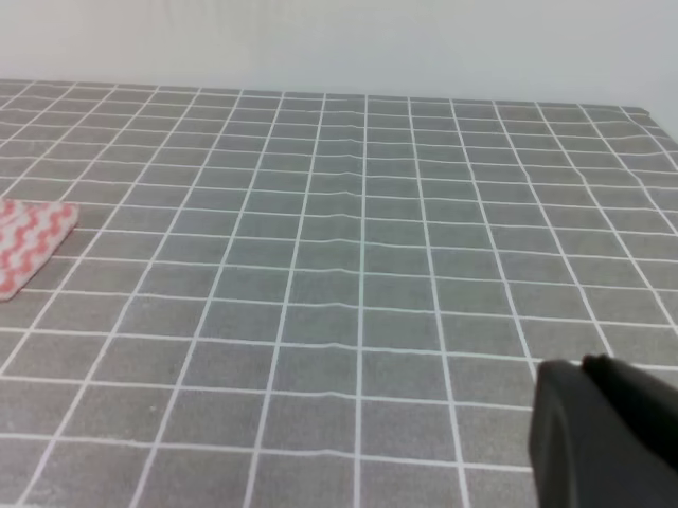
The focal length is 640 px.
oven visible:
No.
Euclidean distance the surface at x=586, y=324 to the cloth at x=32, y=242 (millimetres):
338
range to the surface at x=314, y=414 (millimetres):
297
